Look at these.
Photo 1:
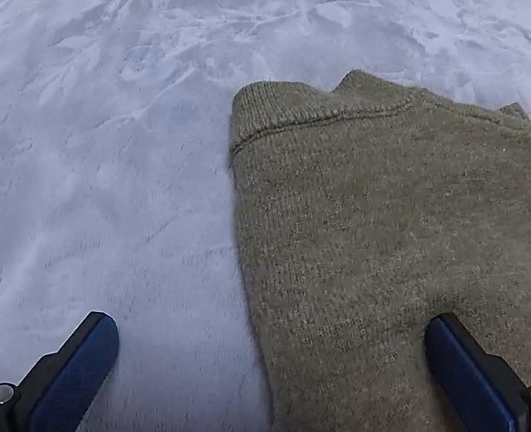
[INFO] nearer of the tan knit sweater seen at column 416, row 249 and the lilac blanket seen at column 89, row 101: the tan knit sweater
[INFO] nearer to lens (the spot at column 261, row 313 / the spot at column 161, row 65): the spot at column 261, row 313
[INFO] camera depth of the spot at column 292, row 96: 143 millimeters
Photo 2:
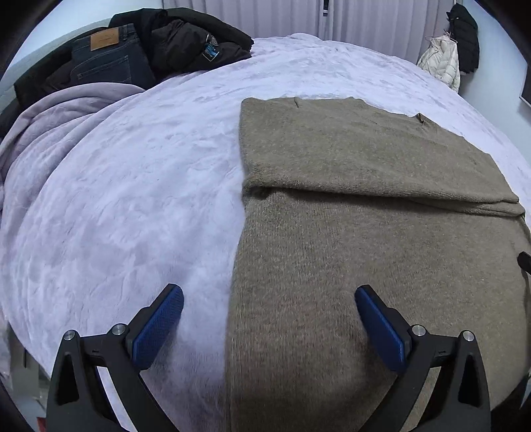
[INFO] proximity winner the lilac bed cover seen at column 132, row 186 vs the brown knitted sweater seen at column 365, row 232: the brown knitted sweater
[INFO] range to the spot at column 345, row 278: 107 millimeters
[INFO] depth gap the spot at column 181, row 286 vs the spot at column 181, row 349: 20 millimeters
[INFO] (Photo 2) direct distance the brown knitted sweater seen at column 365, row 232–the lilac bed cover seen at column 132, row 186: 199 millimeters
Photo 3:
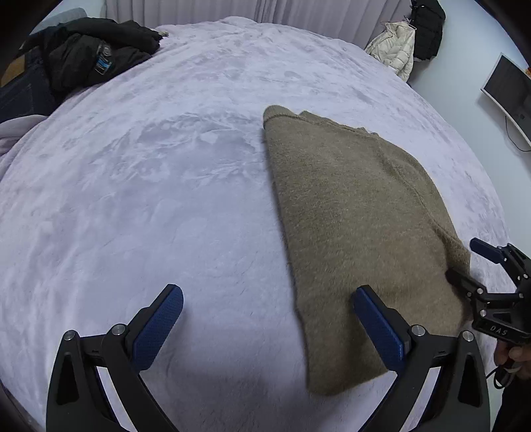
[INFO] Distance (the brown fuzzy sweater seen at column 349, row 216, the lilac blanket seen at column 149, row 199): 175 millimeters
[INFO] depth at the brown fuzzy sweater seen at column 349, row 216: 147 millimeters
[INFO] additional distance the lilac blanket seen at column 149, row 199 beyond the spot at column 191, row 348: 55 millimeters
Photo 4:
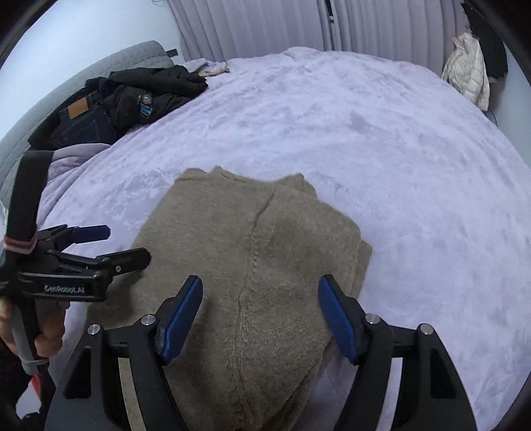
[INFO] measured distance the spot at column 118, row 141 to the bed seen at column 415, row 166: 797 millimeters
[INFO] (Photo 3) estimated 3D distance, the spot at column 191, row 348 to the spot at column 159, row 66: 532 millimeters
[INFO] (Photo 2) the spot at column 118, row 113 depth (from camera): 294 millimeters
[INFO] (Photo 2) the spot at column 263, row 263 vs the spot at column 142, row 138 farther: the spot at column 142, row 138
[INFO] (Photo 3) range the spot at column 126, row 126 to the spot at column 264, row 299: 286 millimeters
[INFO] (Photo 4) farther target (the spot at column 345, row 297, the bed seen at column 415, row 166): the bed seen at column 415, row 166
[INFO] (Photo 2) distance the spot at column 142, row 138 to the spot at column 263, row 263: 236 millimeters
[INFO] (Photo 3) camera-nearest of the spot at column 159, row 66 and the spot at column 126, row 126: the spot at column 126, row 126
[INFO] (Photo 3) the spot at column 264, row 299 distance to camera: 143 millimeters
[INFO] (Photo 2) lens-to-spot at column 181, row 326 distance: 94 millimeters
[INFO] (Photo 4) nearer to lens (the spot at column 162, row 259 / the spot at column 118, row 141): the spot at column 162, row 259
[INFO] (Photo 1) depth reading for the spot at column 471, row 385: 73 millimeters
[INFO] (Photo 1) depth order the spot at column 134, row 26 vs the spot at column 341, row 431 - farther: the spot at column 134, row 26
